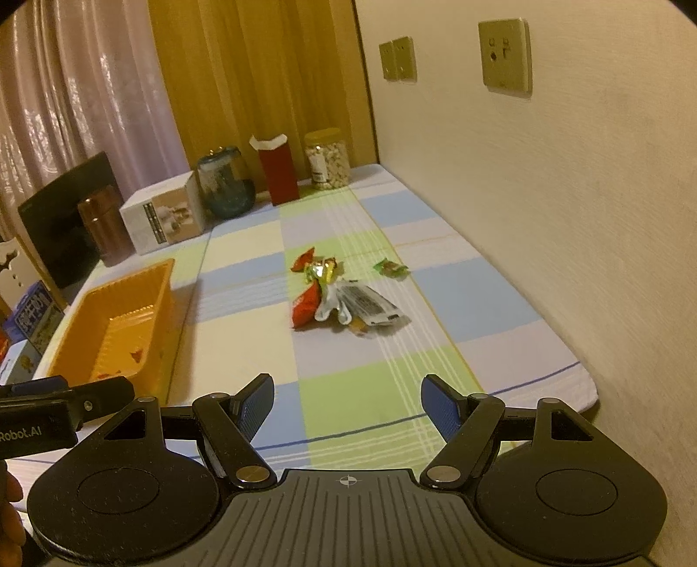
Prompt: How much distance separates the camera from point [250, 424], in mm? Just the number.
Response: 101

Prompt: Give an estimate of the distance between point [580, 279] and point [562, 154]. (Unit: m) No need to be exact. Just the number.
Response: 0.13

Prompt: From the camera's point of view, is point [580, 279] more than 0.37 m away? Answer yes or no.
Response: no

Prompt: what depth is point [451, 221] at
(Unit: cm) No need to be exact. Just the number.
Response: 55

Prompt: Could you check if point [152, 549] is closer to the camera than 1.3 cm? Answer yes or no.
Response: no

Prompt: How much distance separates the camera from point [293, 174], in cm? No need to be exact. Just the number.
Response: 71

